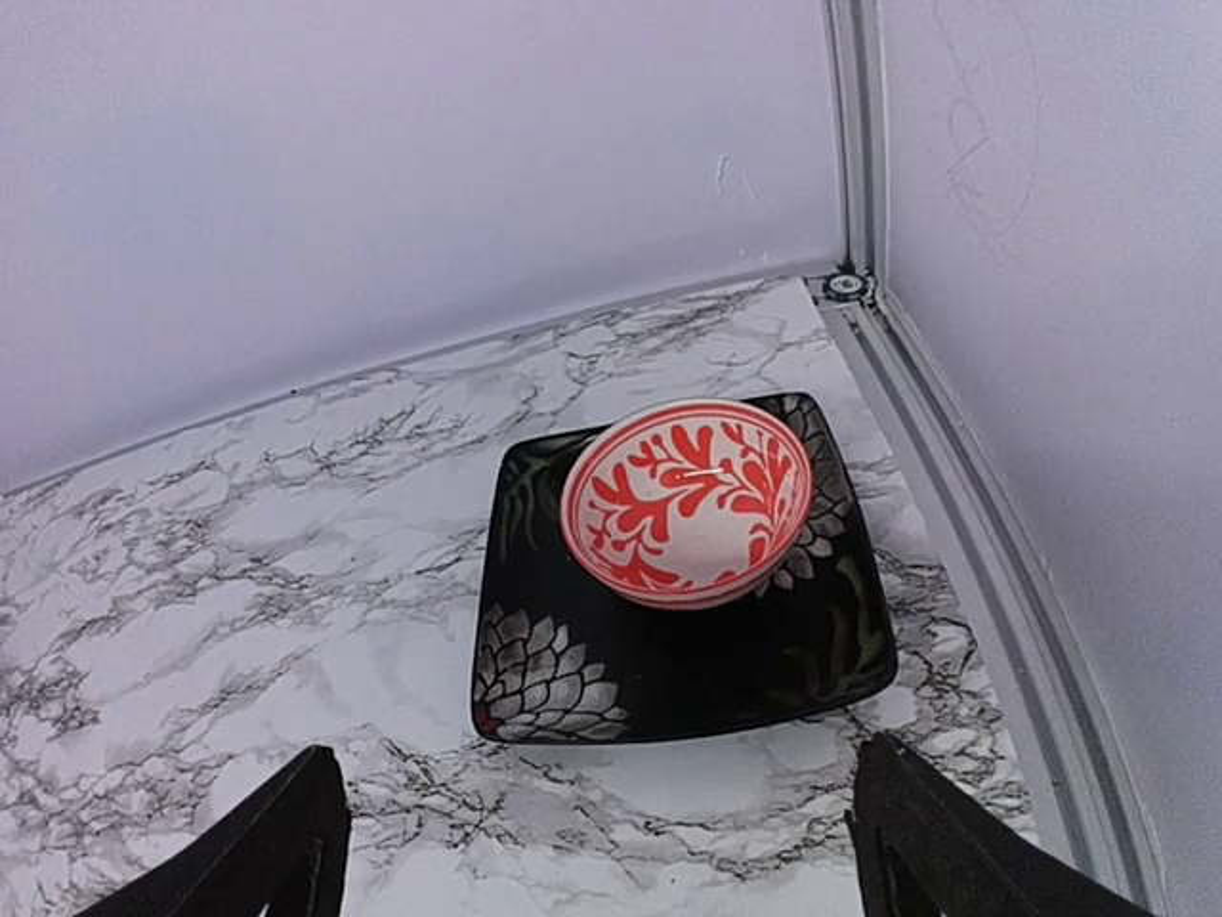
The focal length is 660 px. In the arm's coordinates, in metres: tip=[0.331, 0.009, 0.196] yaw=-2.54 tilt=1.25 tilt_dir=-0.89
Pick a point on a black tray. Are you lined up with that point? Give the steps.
Black tray: pixel (579, 663)
Going straight down, the gripper lands at: (706, 901)
Error right in the picture ≈ -0.050 m
Error up in the picture ≈ 0.116 m
Picture right, in the arm's axes = (cos(yaw), sin(yaw)) = (cos(-2.54), sin(-2.54)) = (-0.824, -0.566)
Picture up, in the arm's axes = (-sin(yaw), cos(yaw)) = (0.566, -0.824)
Move = error right × picture right + error up × picture up = -0.050 × (-0.824, -0.566) + 0.116 × (0.566, -0.824) = (0.107, -0.067) m
Goal = tip + move = (0.331, 0.009) + (0.107, -0.067) = (0.438, -0.058) m
Distance to move = √(0.107² + (-0.067)²) = 0.126 m
Lined up (within 0.02 m)? 0.126 ≥ 0.02, so no
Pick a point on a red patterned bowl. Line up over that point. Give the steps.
Red patterned bowl: pixel (684, 501)
Going straight down, the gripper lands at: (706, 901)
Error right in the picture ≈ 0.009 m, ignoring height (the point only appears left of the landing spot because of the viewpoint)
Error up in the picture ≈ 0.192 m
Picture right, in the arm's axes = (cos(yaw), sin(yaw)) = (cos(-2.54), sin(-2.54)) = (-0.824, -0.566)
Picture up, in the arm's axes = (-sin(yaw), cos(yaw)) = (0.566, -0.824)
Move = error right × picture right + error up × picture up = 0.009 × (-0.824, -0.566) + 0.192 × (0.566, -0.824) = (0.101, -0.163) m
Goal = tip + move = (0.331, 0.009) + (0.101, -0.163) = (0.432, -0.154) m
Distance to move = √(0.101² + (-0.163)²) = 0.192 m
Lined up already (within 0.02 m)? 0.192 ≥ 0.02, so no
